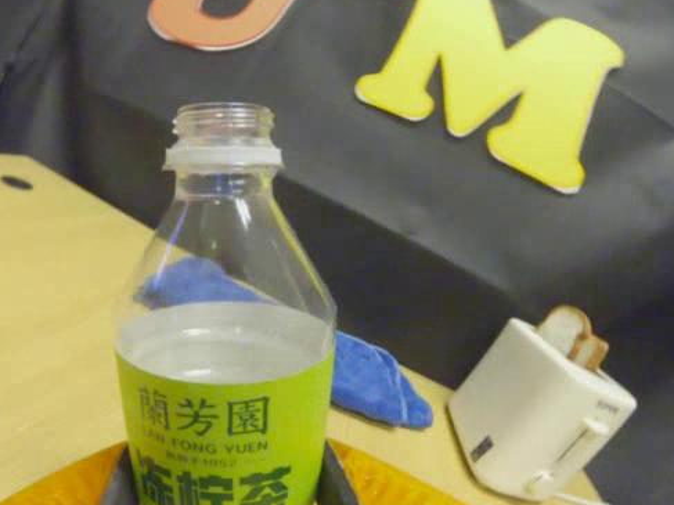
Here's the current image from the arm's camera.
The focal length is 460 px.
larger camera distance point x=407, y=263 or the green label at pixel x=226, y=461 = point x=407, y=263
greater camera distance (point x=507, y=392, point x=581, y=448) = point x=507, y=392
point x=56, y=112 camera range (metres) = 0.735
point x=98, y=38 camera range (metres) = 0.711
point x=320, y=345-point x=604, y=173 closer to camera = point x=320, y=345
point-to-point distance point x=407, y=263–the green label at pixel x=226, y=461 (metres) = 0.536
